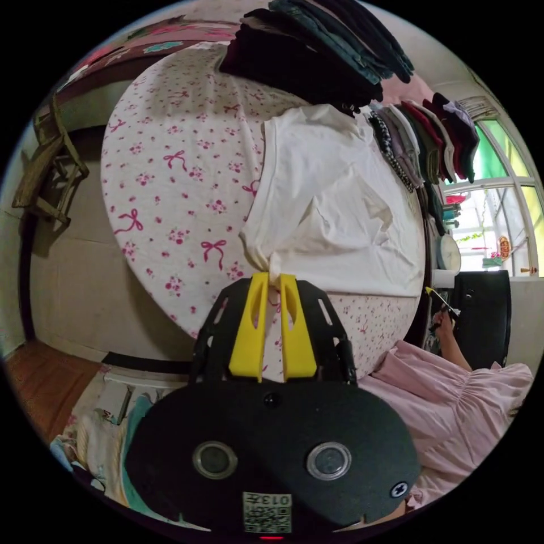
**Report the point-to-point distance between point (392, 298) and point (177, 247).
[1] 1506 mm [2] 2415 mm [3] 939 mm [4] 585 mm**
[4] 585 mm

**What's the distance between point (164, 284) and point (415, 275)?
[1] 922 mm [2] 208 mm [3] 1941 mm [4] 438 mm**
[1] 922 mm

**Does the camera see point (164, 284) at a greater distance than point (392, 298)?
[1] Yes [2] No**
[2] No

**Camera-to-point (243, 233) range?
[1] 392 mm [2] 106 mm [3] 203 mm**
[3] 203 mm

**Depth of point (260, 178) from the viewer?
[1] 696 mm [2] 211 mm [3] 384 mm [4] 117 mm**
[2] 211 mm

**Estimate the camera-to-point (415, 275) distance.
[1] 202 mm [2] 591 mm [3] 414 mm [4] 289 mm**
[2] 591 mm

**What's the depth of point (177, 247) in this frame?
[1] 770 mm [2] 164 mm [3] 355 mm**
[2] 164 mm

